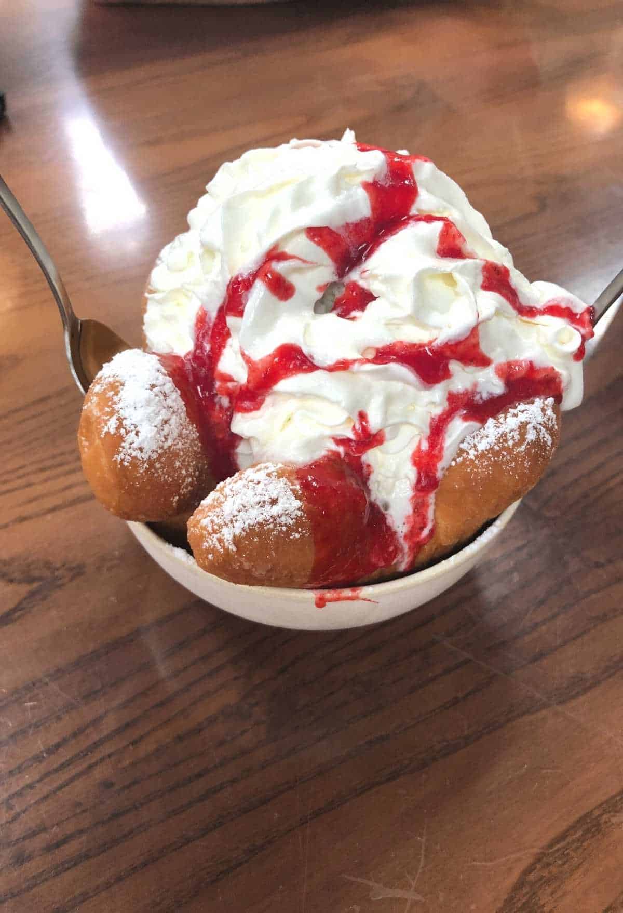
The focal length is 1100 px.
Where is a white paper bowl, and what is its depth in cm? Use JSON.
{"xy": [308, 600], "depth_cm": 35.2}
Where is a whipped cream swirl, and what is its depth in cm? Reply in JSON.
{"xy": [356, 309], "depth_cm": 37.4}
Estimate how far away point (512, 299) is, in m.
0.38
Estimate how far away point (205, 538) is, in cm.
34.2
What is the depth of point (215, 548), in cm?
34.0
